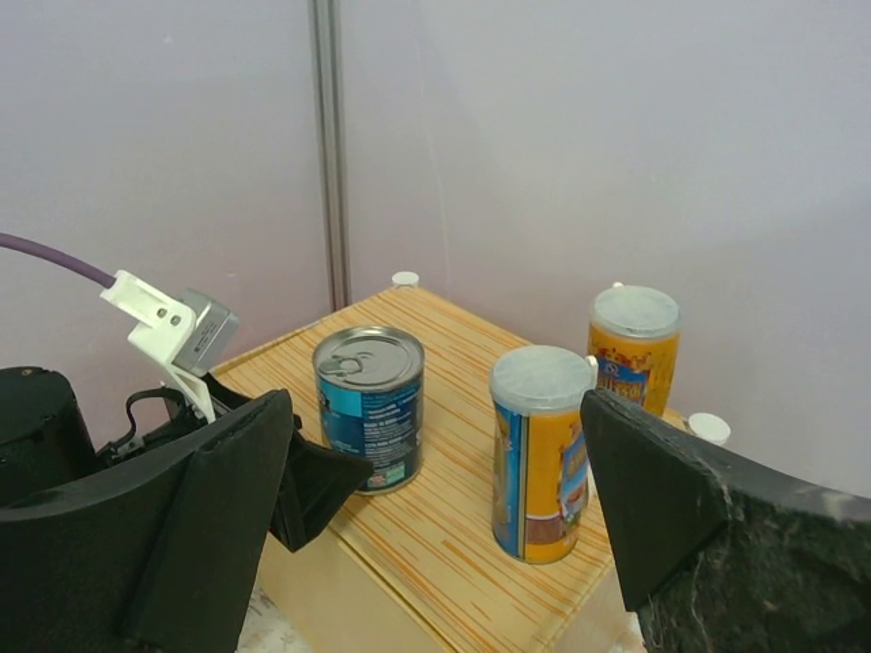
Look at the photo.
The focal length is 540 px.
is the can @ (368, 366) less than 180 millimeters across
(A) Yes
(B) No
(A) Yes
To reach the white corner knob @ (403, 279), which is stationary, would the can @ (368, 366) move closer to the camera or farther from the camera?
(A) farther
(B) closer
(A) farther
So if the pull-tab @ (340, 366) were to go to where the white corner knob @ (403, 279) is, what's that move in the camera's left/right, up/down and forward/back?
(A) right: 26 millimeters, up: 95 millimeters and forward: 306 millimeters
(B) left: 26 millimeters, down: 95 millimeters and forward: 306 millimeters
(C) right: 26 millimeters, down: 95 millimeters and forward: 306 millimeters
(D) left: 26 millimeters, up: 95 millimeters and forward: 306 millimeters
(A) right: 26 millimeters, up: 95 millimeters and forward: 306 millimeters
